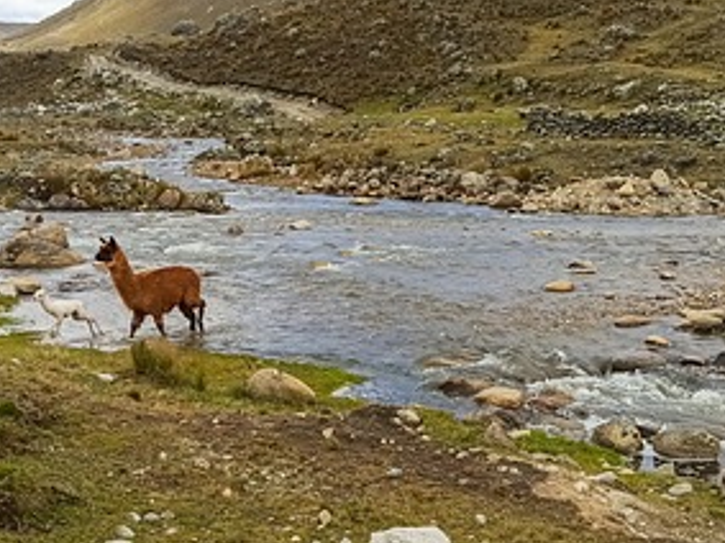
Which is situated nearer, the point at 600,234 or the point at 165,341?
the point at 165,341

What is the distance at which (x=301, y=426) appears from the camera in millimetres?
15540

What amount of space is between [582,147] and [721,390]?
105ft

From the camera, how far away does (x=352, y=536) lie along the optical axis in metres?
11.7

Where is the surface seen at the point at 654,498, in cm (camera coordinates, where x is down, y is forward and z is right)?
(265, 1381, 341)

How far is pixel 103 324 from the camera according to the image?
24.3 meters

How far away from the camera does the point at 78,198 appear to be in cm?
4590

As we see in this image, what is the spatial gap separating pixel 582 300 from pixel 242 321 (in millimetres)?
7918

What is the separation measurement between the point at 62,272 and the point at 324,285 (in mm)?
7331

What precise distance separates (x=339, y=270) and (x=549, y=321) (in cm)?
772

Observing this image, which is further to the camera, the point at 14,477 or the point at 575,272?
the point at 575,272

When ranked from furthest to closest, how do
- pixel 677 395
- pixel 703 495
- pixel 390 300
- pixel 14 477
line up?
pixel 390 300 → pixel 677 395 → pixel 703 495 → pixel 14 477

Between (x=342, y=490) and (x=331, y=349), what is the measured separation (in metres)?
9.72

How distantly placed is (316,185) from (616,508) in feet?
130

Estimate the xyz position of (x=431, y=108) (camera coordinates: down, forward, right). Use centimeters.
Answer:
(-1081, 7879, 456)

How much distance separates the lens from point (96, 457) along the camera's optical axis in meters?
13.6

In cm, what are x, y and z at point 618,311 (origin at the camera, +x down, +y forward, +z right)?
(89, 2615, 563)

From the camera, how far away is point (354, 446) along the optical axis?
14.8 meters

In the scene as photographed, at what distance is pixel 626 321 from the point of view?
25.0 meters

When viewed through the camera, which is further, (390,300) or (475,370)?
(390,300)

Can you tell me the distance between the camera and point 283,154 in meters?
59.3

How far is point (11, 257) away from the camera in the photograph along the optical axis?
32148mm

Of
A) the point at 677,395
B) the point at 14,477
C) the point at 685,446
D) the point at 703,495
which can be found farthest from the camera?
the point at 677,395
